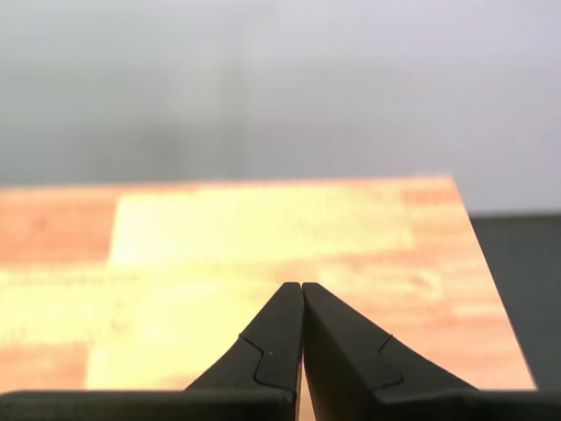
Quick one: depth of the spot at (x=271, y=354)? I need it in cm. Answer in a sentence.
Measured from the camera, the spot at (x=271, y=354) is 6.7 cm away.
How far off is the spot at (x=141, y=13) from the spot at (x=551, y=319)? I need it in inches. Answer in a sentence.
The distance separating the spot at (x=551, y=319) and the spot at (x=141, y=13) is roughly 51.7 in.
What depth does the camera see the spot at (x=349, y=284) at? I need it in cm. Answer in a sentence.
Relative to the camera, the spot at (x=349, y=284) sits at a depth of 40.1 cm.
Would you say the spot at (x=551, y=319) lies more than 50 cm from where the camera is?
Yep
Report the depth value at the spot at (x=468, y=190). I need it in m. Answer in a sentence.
The spot at (x=468, y=190) is at a depth of 1.329 m.
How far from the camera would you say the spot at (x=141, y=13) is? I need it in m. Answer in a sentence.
From the viewpoint of this photo, the spot at (x=141, y=13) is 0.835 m away.
